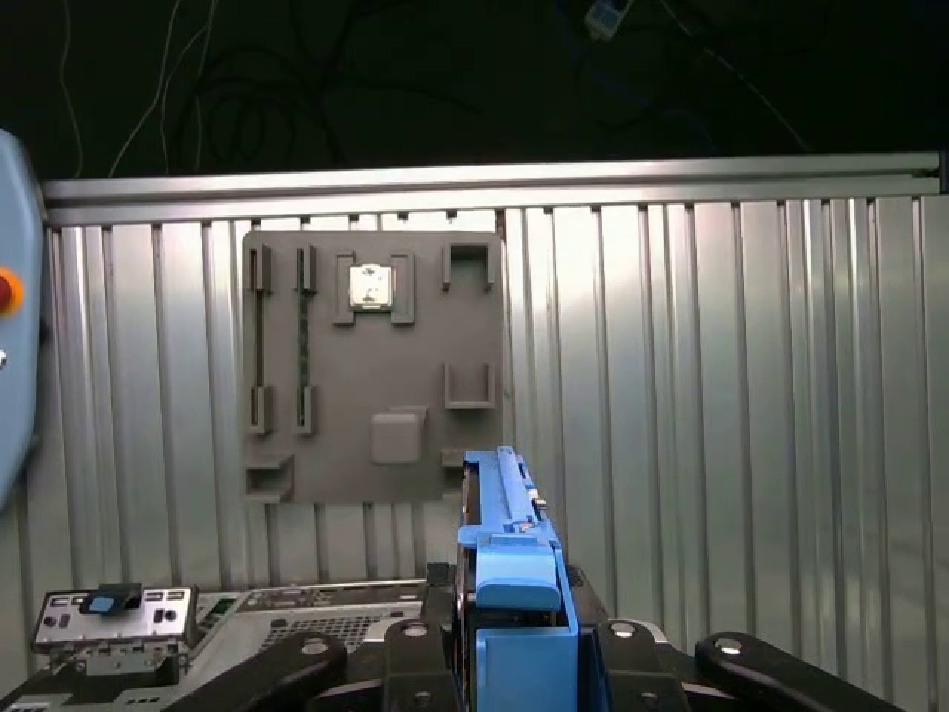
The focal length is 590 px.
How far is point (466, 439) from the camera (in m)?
0.480
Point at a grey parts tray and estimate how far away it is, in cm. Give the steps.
Location: (374, 333)
Edge pixels: (372, 233), (372, 500)
Size in the image = 500 − 233 = 267 px
Real size ≈ 21.6 cm
Distance = focal length × real size ÷ size in the image = 590 × 21.6 ÷ 267 = 47.7 cm
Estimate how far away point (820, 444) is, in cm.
50.1
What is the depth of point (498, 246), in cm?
47.4
